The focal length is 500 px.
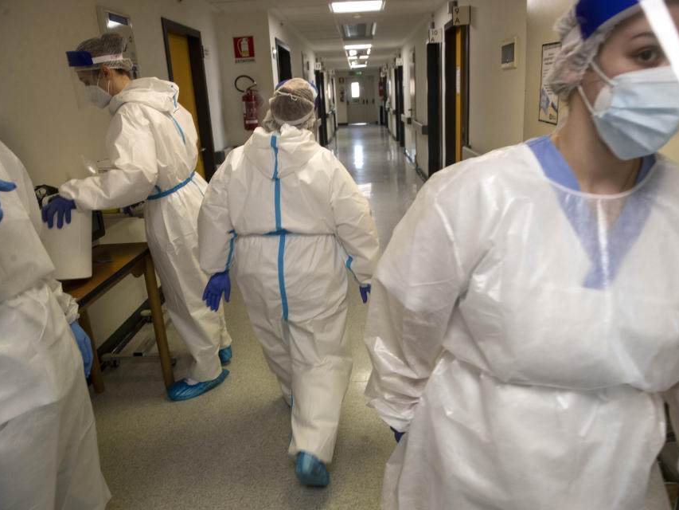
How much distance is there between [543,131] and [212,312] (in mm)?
1780

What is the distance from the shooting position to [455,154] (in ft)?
20.3

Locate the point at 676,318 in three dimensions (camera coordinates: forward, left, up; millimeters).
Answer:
(819, -561, -105)

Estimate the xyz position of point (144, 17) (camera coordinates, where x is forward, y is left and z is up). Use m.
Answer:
(3.55, 1.37, 1.66)

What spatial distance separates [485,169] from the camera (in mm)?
909

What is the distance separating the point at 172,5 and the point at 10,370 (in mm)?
3710

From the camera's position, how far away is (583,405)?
88cm

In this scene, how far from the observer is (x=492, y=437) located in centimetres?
92

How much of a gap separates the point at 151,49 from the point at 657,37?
11.8 ft

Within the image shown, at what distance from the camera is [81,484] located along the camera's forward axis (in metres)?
1.53

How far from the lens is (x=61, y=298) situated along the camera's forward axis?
1.55 metres

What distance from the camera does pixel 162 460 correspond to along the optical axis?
81.3 inches

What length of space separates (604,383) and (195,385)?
2.09 meters

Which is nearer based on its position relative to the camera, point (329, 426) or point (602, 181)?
point (602, 181)

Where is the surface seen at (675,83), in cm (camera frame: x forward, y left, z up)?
(77, -52, 27)

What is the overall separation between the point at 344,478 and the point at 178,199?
1449 mm

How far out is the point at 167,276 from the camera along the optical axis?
244 cm

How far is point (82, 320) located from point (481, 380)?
2.13m

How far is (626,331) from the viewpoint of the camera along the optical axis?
32.2 inches

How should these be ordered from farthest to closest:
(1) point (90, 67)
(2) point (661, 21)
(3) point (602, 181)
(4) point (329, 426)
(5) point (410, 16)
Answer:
(5) point (410, 16), (1) point (90, 67), (4) point (329, 426), (3) point (602, 181), (2) point (661, 21)

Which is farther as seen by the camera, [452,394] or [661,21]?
[452,394]

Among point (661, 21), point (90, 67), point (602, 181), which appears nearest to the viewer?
point (661, 21)

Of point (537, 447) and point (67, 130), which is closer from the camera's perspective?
point (537, 447)
